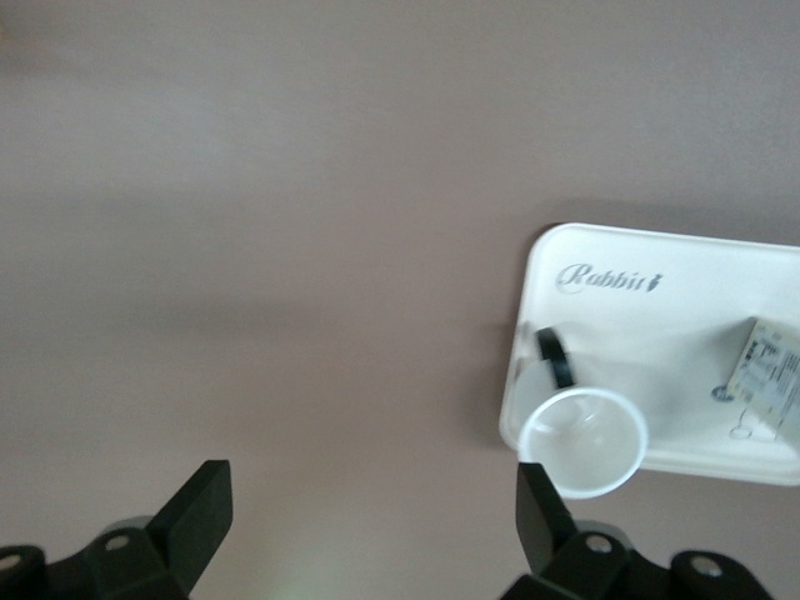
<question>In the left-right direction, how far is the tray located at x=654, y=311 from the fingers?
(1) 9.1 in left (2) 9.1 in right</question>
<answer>2</answer>
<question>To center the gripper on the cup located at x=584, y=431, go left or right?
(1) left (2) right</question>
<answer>2</answer>
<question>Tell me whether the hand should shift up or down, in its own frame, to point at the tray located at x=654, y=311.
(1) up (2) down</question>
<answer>1</answer>
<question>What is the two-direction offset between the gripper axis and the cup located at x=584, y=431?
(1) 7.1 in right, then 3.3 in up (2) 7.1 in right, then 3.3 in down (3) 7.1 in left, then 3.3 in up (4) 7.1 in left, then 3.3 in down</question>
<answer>2</answer>
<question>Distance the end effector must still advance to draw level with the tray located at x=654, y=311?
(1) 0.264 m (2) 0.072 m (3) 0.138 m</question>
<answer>1</answer>
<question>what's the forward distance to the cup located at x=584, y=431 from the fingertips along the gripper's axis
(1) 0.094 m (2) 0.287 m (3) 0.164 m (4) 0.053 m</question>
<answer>2</answer>
